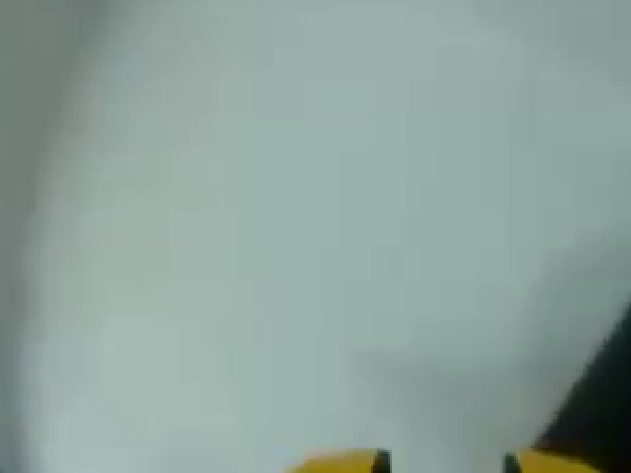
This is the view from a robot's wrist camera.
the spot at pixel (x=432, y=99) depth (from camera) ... 596 mm.
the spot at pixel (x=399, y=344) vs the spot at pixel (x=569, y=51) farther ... The spot at pixel (x=399, y=344).
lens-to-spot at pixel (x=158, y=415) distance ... 918 mm.
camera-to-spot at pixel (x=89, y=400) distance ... 1099 mm.
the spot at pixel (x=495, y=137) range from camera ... 548 mm.
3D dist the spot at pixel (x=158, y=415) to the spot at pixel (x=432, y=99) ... 865 mm.
